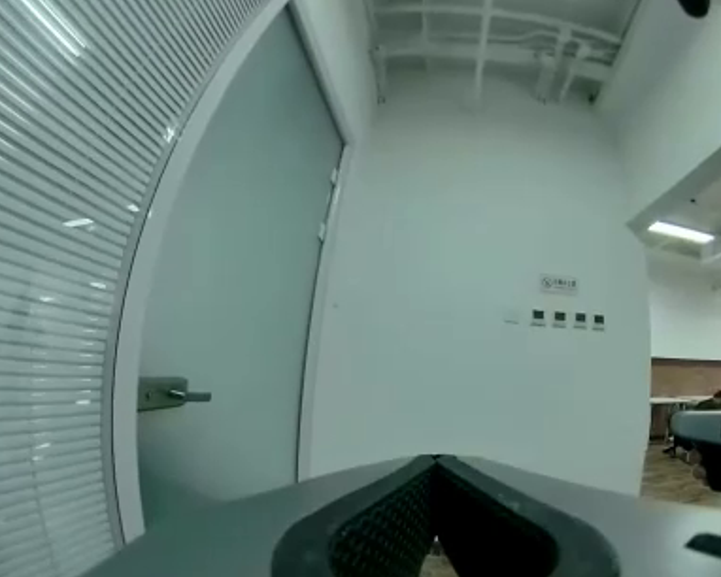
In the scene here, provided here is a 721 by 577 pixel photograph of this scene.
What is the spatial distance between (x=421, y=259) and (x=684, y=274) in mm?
4615

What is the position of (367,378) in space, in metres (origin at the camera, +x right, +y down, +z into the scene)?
(0.027, 0.492, 1.528)

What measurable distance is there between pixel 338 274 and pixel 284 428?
35.93 inches

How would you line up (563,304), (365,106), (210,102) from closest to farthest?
(210,102) < (563,304) < (365,106)

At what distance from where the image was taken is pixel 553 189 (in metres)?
1.55

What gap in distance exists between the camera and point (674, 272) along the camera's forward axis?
2.73m

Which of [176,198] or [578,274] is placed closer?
[176,198]

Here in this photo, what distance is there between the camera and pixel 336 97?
4.478ft

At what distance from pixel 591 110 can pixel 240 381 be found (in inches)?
114.58

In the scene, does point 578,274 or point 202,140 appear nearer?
point 202,140

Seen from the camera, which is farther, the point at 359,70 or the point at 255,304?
the point at 359,70

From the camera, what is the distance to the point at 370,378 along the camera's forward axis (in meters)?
1.52

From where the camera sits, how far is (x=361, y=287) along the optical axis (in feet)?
5.50

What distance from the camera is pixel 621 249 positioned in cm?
132.8

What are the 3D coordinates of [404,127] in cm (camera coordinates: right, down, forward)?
(28.0, -117.4, 193.8)

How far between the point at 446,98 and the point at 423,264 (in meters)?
1.39

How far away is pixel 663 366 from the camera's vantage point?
101.26 inches

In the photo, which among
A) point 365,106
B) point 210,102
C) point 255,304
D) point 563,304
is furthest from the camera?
point 365,106

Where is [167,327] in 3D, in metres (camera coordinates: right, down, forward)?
(-0.475, 0.083, 0.656)

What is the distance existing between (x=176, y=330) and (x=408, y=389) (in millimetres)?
1143

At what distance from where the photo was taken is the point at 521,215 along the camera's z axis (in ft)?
5.09

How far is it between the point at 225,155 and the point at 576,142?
218.1 centimetres

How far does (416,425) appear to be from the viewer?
139.4 cm
